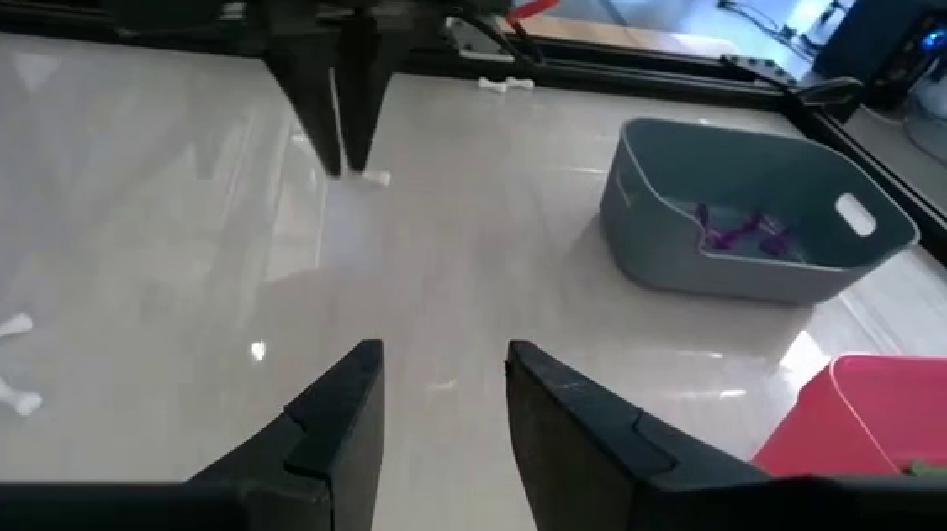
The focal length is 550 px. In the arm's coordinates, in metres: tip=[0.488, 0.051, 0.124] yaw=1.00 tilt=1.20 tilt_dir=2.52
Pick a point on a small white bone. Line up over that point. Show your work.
Small white bone: at (26, 400)
Spot straight below the gripper: below the picture
Offset right in the picture ≈ -0.151 m
Offset up in the picture ≈ 0.060 m
Picture right, in the arm's axes = (cos(yaw), sin(yaw)) = (cos(1.00), sin(1.00)) = (0.540, 0.841)
Picture up, in the arm's axes = (-sin(yaw), cos(yaw)) = (-0.841, 0.540)
Move = offset right × picture right + offset up × picture up = -0.151 × (0.540, 0.841) + 0.060 × (-0.841, 0.540) = (-0.132, -0.095) m
New position = tip + move = (0.488, 0.051) + (-0.132, -0.095) = (0.356, -0.044) m
Distance to move = √((-0.132)² + (-0.095)²) = 0.163 m
Already lined up (within 0.02 m)? 0.163 ≥ 0.02, so no
